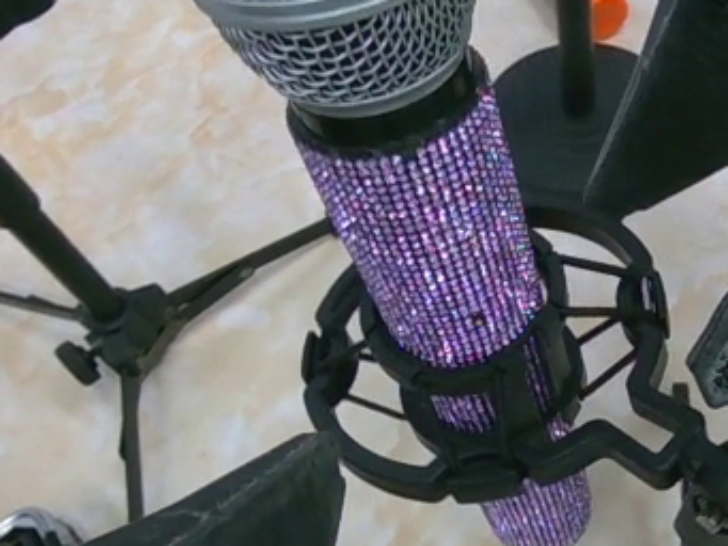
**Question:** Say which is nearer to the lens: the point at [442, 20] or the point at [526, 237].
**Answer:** The point at [442, 20]

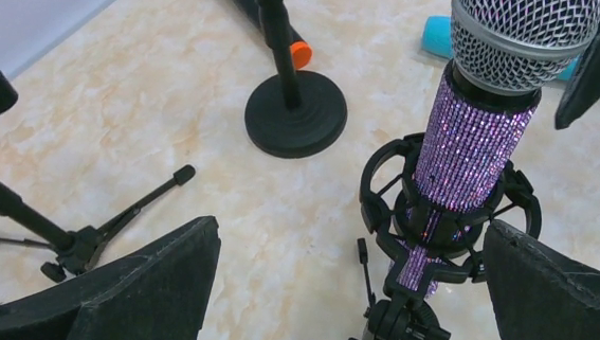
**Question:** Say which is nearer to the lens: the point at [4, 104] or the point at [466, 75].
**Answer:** The point at [466, 75]

